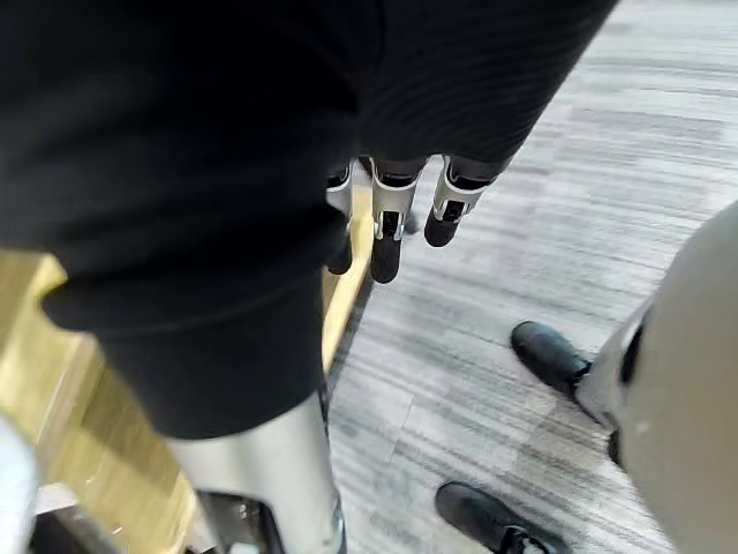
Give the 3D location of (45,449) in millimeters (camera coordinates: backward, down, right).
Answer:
(-224, 103, -205)

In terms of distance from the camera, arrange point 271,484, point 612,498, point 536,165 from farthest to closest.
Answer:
point 536,165 > point 612,498 > point 271,484

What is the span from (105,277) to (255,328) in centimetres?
2.0

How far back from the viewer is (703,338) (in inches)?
5.09

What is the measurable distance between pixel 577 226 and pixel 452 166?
0.506 metres

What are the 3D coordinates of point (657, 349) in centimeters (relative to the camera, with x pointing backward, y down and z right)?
(-15.5, 2.6, 13.3)

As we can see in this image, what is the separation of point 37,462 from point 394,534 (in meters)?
0.481

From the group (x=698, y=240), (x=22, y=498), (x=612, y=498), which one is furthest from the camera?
(x=612, y=498)

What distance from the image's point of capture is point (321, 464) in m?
0.070

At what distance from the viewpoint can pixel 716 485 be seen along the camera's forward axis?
120mm

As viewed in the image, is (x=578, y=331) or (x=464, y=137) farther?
(x=578, y=331)

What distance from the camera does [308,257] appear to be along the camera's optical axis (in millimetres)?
53

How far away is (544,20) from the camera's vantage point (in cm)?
4.8

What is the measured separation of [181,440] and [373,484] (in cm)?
57.5

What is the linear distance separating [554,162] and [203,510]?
0.645 m

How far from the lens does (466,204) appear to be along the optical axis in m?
0.140

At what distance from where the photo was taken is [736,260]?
0.119 m

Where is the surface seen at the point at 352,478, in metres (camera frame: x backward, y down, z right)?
(-0.570, 0.305, -0.012)

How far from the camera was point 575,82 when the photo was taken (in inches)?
22.32

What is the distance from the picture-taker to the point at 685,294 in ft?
0.461

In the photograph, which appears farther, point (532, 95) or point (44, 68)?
point (532, 95)

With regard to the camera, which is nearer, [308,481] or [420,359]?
[308,481]
